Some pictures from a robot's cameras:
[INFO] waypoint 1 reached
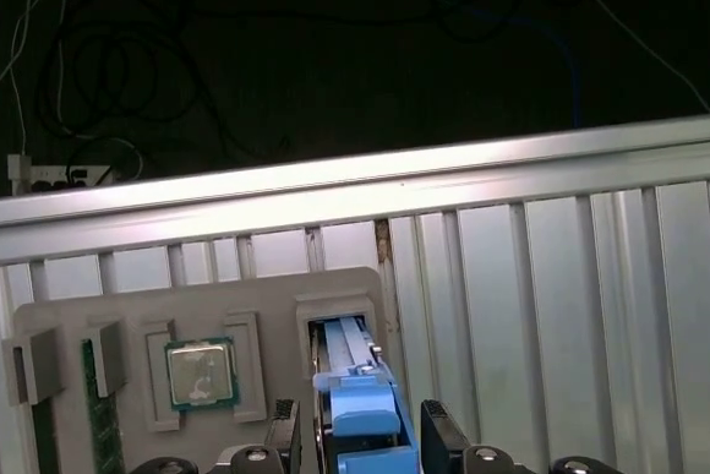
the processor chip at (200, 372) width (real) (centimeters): 3.5
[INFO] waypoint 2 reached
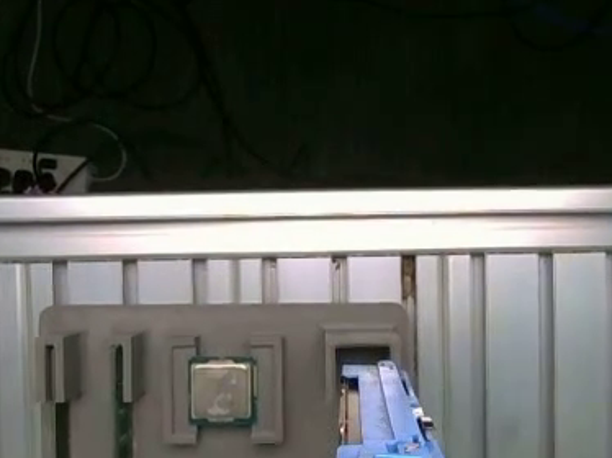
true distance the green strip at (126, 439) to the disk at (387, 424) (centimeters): 22.5
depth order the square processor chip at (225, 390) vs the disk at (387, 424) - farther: square processor chip
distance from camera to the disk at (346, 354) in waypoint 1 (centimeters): 17.9
